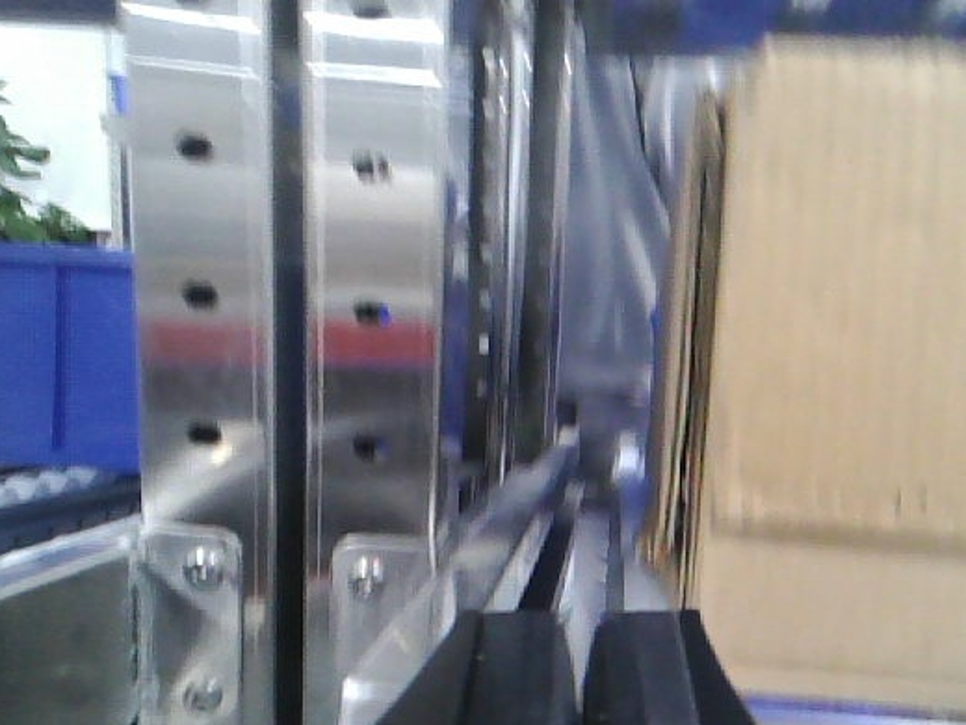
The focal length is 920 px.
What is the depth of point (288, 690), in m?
0.350
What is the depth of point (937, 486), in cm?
27.7
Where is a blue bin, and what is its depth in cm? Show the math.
Location: (62, 305)
Opposite edges: (65, 246), (65, 463)
Size in pixels = 463 - 246 = 217 px
Physical size ≈ 17.8 cm
Distance = focal length · physical size / size in pixels = 920 · 17.8 / 217 = 75.5 cm
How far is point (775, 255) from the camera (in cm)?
27.5
